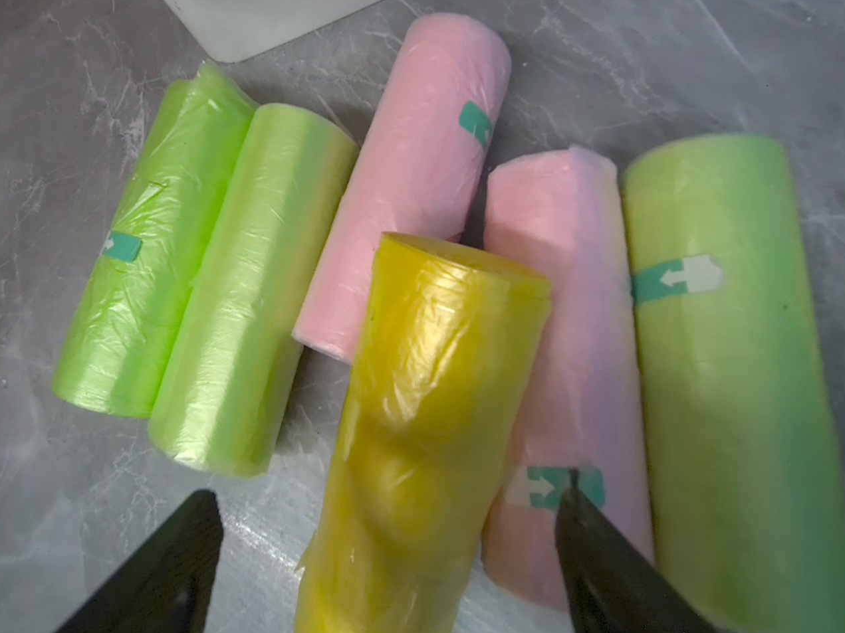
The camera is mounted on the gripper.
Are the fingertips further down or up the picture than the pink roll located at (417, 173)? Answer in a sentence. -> The fingertips are further down in the picture.
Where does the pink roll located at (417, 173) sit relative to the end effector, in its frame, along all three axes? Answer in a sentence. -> My fingers reach the pink roll located at (417, 173) once I move 10 millimeters to the right, 42 millimeters up and 95 millimeters forward.
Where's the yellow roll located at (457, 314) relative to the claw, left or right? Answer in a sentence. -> To line up with the yellow roll located at (457, 314), the gripper must shift right.
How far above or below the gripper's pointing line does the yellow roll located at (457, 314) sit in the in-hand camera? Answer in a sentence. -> Relative to where the jaws point in the wrist view, the yellow roll located at (457, 314) is 29 millimeters up.
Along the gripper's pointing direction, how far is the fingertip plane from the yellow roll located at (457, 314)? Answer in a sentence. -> The axial distance from the jaws to the yellow roll located at (457, 314) is 29 millimeters.
